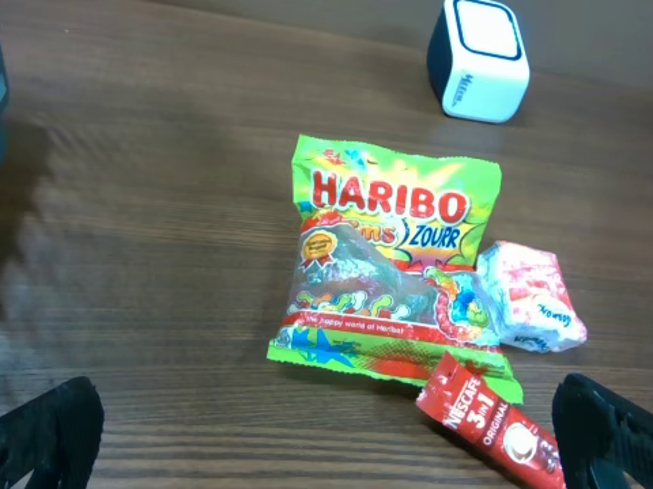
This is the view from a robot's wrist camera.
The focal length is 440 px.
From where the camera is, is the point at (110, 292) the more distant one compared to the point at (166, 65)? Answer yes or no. No.
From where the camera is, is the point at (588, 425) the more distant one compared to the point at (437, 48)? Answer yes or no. No.
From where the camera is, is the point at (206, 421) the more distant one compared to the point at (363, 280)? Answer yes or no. No.
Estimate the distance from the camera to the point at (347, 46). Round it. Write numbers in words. Fifty-four centimetres.
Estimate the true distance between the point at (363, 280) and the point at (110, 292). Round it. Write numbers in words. Fourteen centimetres.
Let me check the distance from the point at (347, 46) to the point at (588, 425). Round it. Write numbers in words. Fifty-four centimetres.
